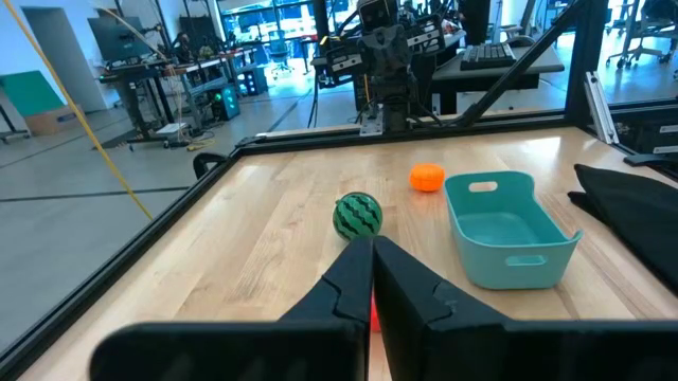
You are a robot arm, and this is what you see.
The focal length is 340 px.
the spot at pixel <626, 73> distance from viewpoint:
135.0 in
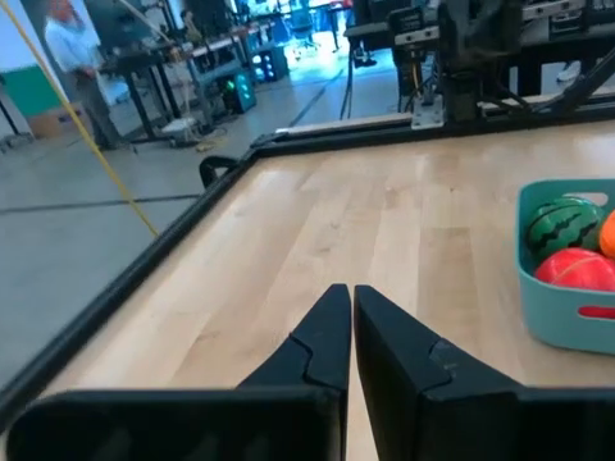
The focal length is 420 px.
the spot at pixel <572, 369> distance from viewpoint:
10.2 in
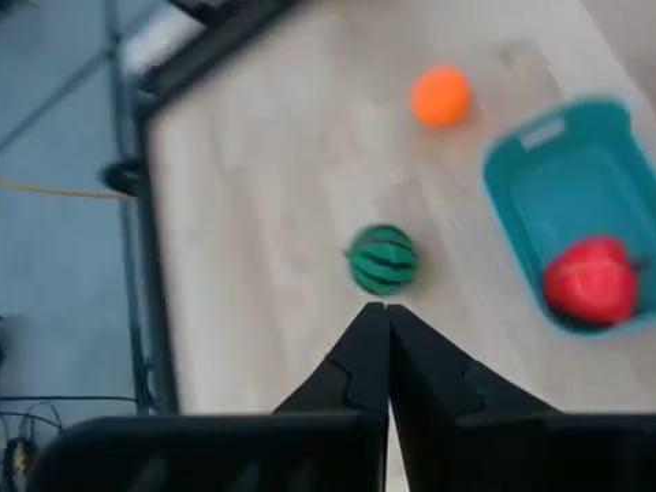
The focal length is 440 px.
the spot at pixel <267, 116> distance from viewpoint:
21.0 in
